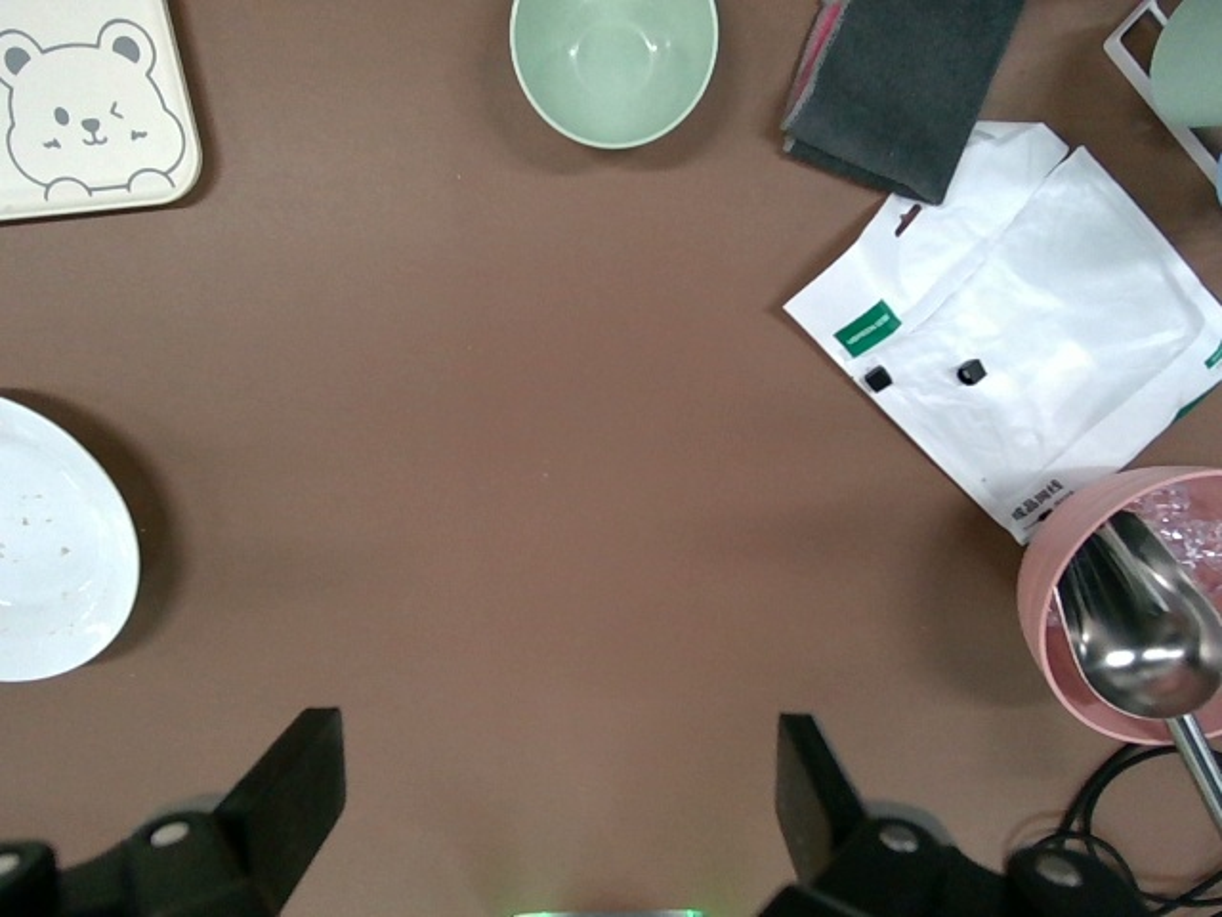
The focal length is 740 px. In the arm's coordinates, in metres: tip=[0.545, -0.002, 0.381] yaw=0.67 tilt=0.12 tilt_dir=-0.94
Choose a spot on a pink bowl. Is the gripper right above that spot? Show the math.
Pink bowl: pixel (1072, 524)
Where the gripper would land: (597, 418)
Gap right in the image ≈ 0.312 m
Gap up in the image ≈ -0.062 m
Image right, in the arm's axes = (cos(yaw), sin(yaw)) = (cos(0.67), sin(0.67)) = (0.784, 0.621)
Image up, in the arm's axes = (-sin(yaw), cos(yaw)) = (-0.621, 0.784)
Move = gap right · image right + gap up · image up = 0.312 · (0.784, 0.621) + (-0.062) · (-0.621, 0.784) = (0.283, 0.145) m
Target = tip + move = (0.545, -0.002) + (0.283, 0.145) = (0.828, 0.143) m
Distance to move = √(0.283² + 0.145²) = 0.318 m
Lined up (within 0.02 m)? 0.318 ≥ 0.02, so no
